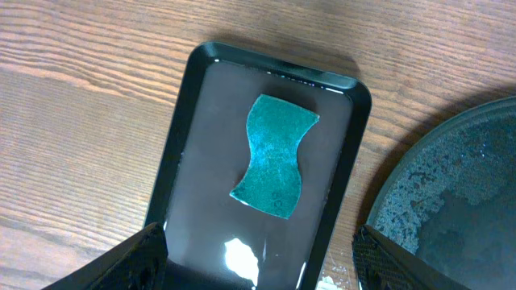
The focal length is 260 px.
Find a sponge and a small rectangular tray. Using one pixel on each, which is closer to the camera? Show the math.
Sponge: at (280, 122), depth ≈ 26.4 cm
Small rectangular tray: at (231, 73), depth ≈ 29.8 cm
Comparison: 26.4 < 29.8
Answer: sponge
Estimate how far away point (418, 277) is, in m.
0.060
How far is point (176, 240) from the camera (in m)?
0.305
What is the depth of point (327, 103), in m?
0.290
